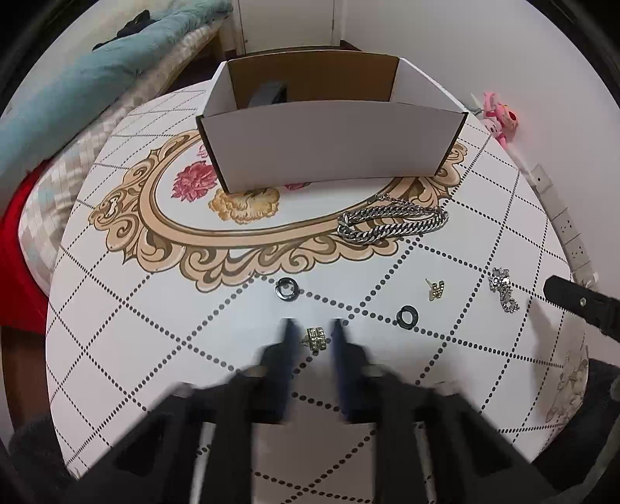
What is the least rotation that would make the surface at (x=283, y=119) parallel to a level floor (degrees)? 89°
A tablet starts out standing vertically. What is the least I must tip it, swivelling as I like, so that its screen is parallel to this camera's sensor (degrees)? 64°
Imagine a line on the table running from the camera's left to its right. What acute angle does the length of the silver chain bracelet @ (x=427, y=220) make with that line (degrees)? 13°
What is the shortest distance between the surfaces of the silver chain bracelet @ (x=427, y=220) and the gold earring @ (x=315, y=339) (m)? 0.058 m
